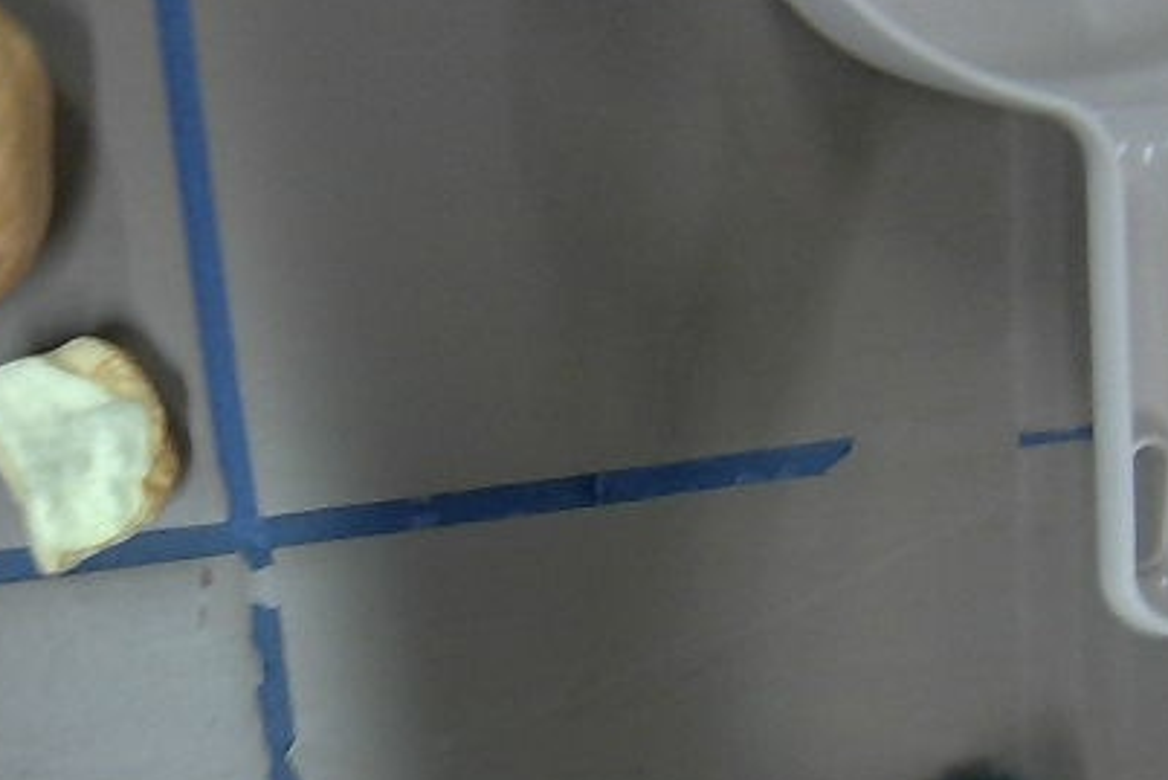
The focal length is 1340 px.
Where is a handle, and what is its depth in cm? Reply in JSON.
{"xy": [1152, 166], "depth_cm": 34.4}
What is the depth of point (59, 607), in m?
0.410
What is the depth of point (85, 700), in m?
0.415
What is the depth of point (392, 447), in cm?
40.6
